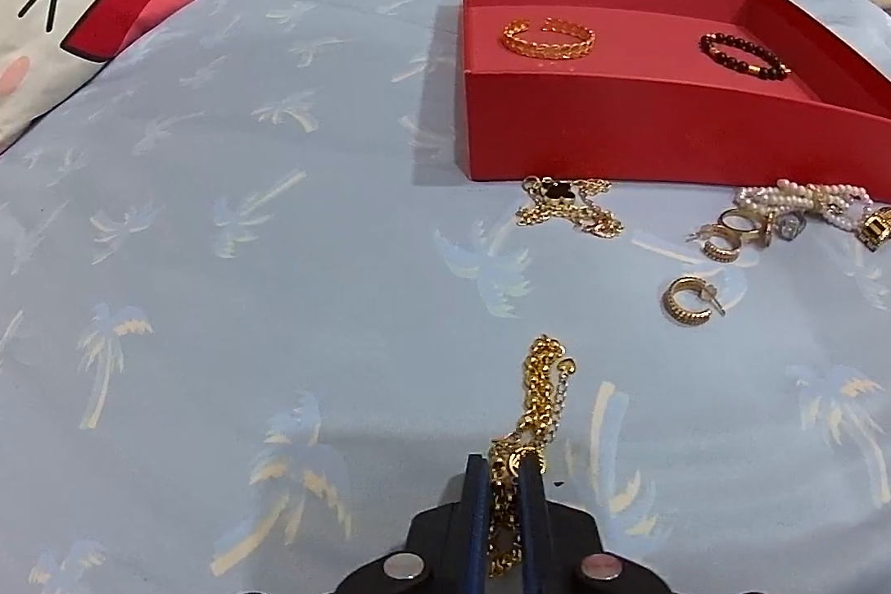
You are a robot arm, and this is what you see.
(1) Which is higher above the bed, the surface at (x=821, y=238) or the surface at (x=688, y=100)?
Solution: The surface at (x=688, y=100).
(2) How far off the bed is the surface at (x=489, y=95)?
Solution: 1.6 inches.
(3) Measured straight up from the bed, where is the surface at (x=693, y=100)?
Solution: 1.6 inches.
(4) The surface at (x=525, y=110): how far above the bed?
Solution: 1.4 inches.
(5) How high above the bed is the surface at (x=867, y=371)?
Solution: 0.0 inches.
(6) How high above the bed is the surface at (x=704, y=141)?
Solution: 0.9 inches.
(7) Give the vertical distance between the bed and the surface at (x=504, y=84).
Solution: 1.8 inches.
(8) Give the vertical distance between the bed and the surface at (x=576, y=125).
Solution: 1.1 inches.
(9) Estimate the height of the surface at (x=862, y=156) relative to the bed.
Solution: 1.0 inches.
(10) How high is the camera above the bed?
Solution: 5.0 inches.
